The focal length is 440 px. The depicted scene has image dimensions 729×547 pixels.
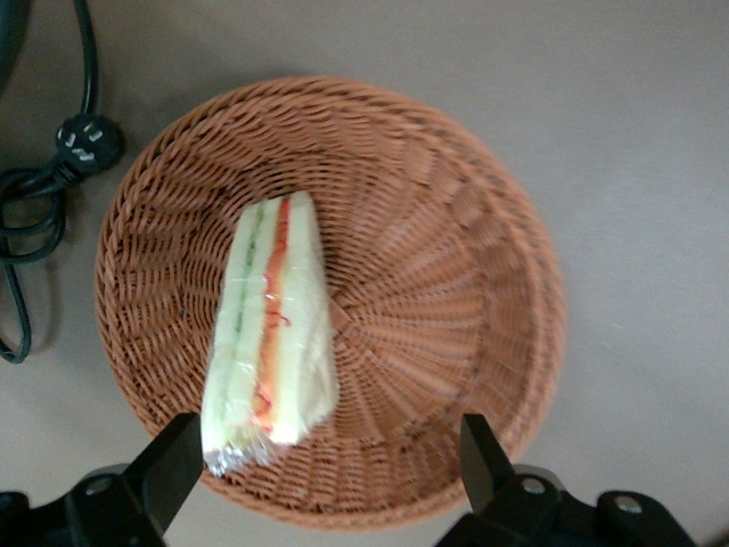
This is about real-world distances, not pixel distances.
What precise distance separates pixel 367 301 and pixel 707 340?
223 mm

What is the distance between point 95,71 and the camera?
29.3cm

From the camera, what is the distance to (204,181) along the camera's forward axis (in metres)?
0.285

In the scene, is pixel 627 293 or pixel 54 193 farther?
pixel 54 193

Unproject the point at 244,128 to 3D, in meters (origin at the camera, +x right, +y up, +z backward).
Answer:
(-0.071, 0.087, -0.254)

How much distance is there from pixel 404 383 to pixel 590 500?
0.168 m

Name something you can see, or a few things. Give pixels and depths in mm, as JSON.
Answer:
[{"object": "sandwich", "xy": [269, 331], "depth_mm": 230}, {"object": "basket", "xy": [456, 227], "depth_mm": 282}]

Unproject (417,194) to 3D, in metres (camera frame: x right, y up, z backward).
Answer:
(0.032, 0.054, -0.280)

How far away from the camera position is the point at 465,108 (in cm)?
27.1

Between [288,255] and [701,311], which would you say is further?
[701,311]

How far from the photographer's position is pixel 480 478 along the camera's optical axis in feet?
0.399

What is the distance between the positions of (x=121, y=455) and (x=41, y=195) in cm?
22.8

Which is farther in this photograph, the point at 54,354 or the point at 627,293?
the point at 54,354

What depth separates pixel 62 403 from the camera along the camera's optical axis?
38.2cm

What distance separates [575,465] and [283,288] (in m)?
0.253

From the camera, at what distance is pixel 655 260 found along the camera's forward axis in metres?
0.277

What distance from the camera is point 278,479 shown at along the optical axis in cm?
32.4

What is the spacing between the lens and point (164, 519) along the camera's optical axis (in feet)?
0.397
